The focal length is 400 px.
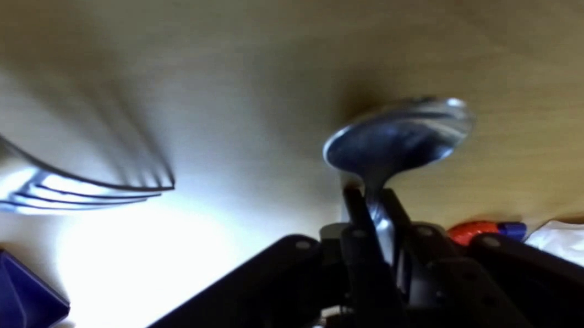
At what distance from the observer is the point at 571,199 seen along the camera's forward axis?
21.4 centimetres

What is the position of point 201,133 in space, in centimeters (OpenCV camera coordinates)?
(-2.8, -0.9, 12.4)

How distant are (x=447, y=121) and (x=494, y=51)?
0.079 ft

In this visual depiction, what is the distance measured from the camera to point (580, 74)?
122 millimetres

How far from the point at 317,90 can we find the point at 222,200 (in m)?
0.071

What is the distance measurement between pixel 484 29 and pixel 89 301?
0.274 metres

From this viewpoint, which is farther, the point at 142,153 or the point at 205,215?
the point at 205,215

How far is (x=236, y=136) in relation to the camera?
0.419ft

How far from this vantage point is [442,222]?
0.216 meters

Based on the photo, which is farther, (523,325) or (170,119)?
(170,119)

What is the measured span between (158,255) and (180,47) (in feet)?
0.471

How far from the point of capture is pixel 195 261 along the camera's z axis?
8.85 inches

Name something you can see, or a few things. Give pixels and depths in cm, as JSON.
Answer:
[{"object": "fork", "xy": [70, 189], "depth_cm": 11.8}, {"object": "spoon", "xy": [397, 142], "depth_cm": 12.9}]

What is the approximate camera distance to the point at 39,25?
0.085m

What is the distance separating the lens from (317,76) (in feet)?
0.356

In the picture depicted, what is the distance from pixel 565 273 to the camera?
0.103 m

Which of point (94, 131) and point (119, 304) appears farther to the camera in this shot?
point (119, 304)

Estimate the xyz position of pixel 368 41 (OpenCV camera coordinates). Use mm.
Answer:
(19, -30, 100)
